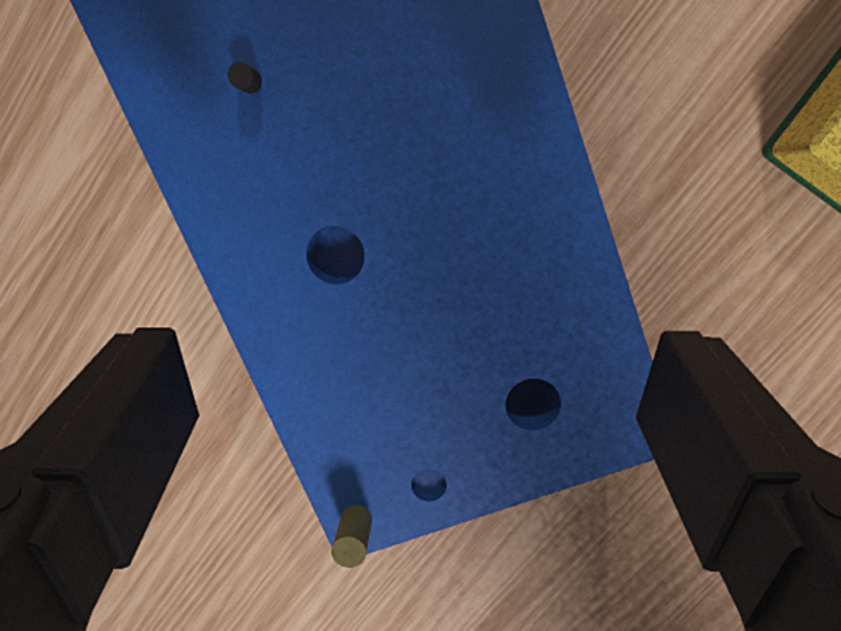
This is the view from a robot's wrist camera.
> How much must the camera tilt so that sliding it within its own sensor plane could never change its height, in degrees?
About 13 degrees.
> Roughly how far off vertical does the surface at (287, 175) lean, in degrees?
About 90 degrees.
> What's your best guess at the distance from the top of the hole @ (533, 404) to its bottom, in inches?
About 0.7 inches.
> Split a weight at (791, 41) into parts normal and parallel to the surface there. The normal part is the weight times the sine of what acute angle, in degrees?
About 90 degrees.
